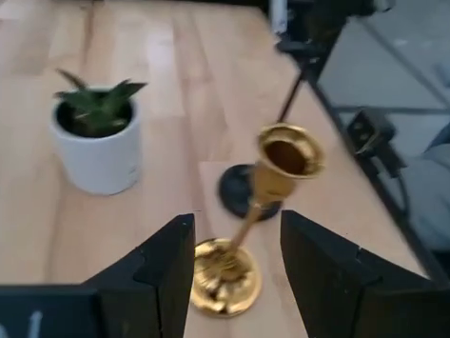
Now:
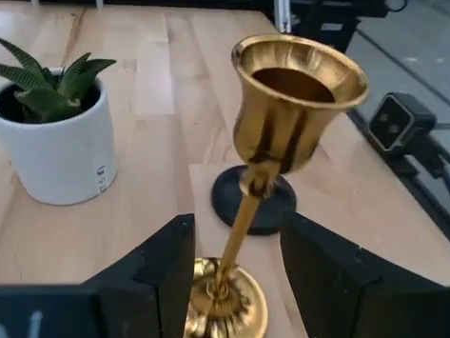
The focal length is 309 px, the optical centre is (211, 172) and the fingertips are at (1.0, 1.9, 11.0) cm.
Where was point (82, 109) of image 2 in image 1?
[123, 126]
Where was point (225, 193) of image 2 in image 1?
[230, 188]
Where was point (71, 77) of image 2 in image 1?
[115, 101]
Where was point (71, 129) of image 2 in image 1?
[115, 143]
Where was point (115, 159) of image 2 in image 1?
[140, 158]
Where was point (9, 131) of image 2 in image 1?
[69, 144]
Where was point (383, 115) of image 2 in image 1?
[357, 124]
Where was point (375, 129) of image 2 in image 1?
[350, 134]
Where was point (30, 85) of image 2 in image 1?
[83, 105]
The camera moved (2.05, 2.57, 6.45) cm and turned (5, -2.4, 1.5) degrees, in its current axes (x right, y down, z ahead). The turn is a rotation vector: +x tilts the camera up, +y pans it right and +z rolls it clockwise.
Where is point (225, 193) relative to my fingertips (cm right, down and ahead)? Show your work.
Match in image 1: (230, 188)
Lens distortion: small
Corrected for the turn = (230, 188) rotated by (-5, 2.4, -1.5) degrees = (244, 215)
Parallax in y = 215 − 193 = 22 px
Pixels from centre = 215 − 172 = 43 px
Depth = (focal length × move down − pixels from centre × move ahead) ÷ parallax = (309 × 2.57 − 43 × 6.45) ÷ 22 = (794.13 − 277.35) ÷ 22 = 516.78 ÷ 22 = 23.5 cm
Right of the camera = (x − centre x) × depth ÷ focal length = (225 − 211) × 23.5 ÷ 309 = 1.1 cm
Down from the camera = (y − centre y) × depth ÷ focal length = (193 − 172) × 23.5 ÷ 309 = 1.6 cm
From the fingertips = (right, down, depth) − fingertips = (1.1, 1.6, 23.5) − (1.0, 1.9, 11.0) = (0.1, -0.3, 12.5) cm
Between the fingers? no
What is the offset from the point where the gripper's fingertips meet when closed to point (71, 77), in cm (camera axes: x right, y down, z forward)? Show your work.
Match in image 1: (115, 101)
Lens distortion: small
Corrected for the turn = (115, 101) rotated by (-5, 2.4, -1.5) degrees = (129, 132)
Parallax in x = 129 − 71 = 58 px
Pixels from centre = 129 − 211 = -82 px
Depth = (focal length × move right − pixels from centre × move ahead) ÷ parallax = (309 × 2.05 − (-82) × 6.45) ÷ 58 = (633.45 − (-528.9)) ÷ 58 = 1162.35 ÷ 58 = 20.0 cm
Right of the camera = (x − centre x) × depth ÷ focal length = (71 − 211) × 20.0 ÷ 309 = -9.1 cm
Down from the camera = (y − centre y) × depth ÷ focal length = (77 − 172) × 20.0 ÷ 309 = -6.1 cm
From the fingertips = (right, down, depth) − fingertips = (-9.1, -6.1, 20.0) − (1.0, 1.9, 11.0) = (-10.1, -8.0, 9.0) cm
Between the fingers? no
